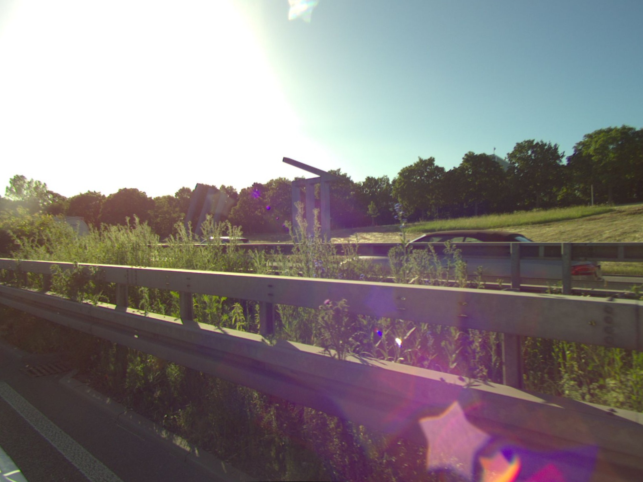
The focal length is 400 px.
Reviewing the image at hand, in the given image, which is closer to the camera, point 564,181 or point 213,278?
point 213,278

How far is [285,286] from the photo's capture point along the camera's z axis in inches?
208

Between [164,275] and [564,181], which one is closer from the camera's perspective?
[164,275]

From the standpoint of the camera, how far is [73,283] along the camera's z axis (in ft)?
19.6

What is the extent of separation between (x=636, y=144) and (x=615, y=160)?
342cm

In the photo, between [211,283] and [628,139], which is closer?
[211,283]

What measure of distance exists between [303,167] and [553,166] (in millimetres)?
47076

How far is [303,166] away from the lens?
205 feet

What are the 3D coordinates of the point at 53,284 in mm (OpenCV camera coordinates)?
(-3945, 618, 5662)

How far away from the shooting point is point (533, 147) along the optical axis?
7767 centimetres

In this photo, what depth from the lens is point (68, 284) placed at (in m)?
5.81

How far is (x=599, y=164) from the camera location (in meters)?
65.9

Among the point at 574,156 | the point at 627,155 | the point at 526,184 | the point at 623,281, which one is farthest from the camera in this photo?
the point at 526,184

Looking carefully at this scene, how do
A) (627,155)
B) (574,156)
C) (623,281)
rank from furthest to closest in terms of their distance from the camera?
(574,156), (627,155), (623,281)

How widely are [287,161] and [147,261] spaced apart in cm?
5962

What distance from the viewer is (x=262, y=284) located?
5.70m

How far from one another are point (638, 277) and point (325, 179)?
55521 mm

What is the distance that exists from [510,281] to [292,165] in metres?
60.8

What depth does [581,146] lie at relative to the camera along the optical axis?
7030 centimetres

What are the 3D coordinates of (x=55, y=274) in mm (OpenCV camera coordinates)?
(-3636, 441, 5249)

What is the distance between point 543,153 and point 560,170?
13.6 ft

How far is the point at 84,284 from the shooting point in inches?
237

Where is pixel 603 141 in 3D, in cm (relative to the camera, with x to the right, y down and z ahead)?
(4396, -1522, 6571)
